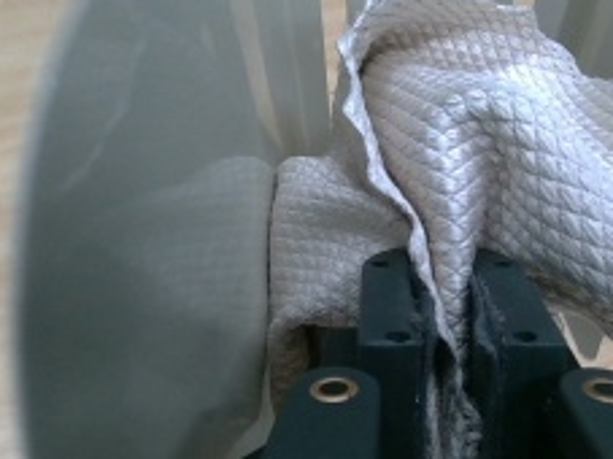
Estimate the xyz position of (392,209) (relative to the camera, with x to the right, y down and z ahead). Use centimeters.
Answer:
(1.5, -0.3, 9.9)

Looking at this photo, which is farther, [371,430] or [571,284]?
[571,284]

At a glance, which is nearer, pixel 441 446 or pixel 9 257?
pixel 441 446

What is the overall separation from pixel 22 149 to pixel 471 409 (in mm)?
260

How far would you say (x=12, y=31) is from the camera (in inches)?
13.24

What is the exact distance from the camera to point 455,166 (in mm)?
95

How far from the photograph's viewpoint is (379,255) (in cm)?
9.9

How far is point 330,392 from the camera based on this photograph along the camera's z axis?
72 millimetres

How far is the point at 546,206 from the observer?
0.093 m

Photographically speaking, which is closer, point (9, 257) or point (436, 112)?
point (436, 112)

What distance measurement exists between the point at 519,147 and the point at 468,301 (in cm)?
2.7

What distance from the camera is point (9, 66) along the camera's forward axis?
31.9 centimetres

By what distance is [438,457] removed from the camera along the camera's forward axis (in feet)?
0.271

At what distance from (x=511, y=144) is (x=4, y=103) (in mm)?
278

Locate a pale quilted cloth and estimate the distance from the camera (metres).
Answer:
(560,144), 0.092 metres

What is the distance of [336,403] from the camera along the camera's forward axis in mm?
67

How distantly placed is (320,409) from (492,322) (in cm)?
2.9

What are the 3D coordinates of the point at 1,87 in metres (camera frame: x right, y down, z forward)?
(-0.148, -0.069, 0.311)
